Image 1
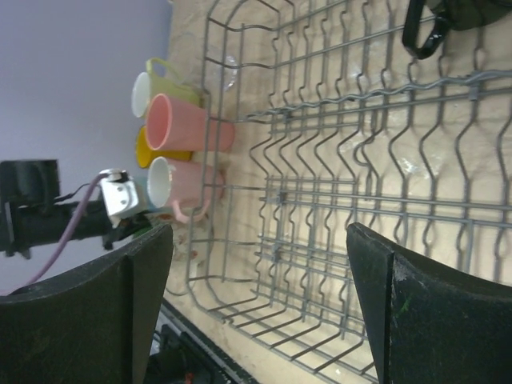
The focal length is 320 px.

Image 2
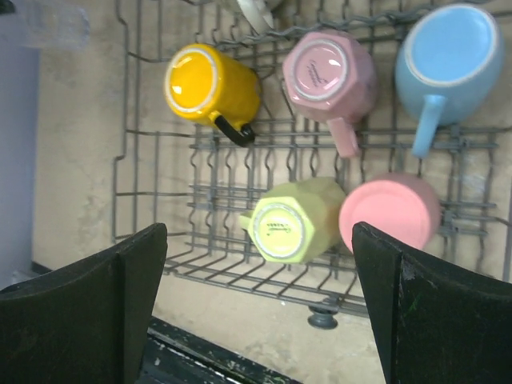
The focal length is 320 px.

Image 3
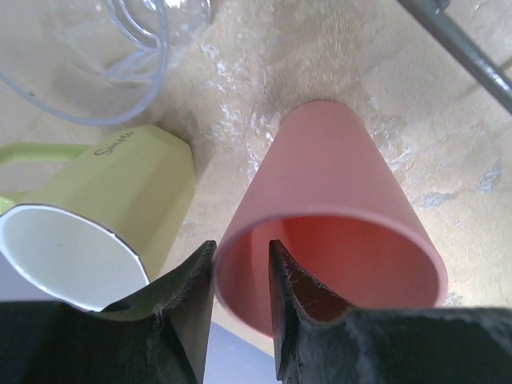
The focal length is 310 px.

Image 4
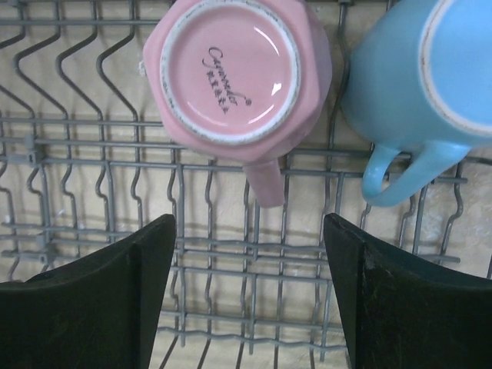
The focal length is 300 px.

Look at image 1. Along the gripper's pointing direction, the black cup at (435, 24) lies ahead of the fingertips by 22 cm.
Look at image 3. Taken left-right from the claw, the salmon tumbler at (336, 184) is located 3 cm to the right.
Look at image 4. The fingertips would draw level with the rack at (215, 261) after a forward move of 3 cm.
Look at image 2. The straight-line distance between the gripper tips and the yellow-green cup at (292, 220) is 12 cm.
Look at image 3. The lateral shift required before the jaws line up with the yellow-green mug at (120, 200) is 6 cm to the left.
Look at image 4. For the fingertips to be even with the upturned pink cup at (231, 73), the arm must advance 1 cm.
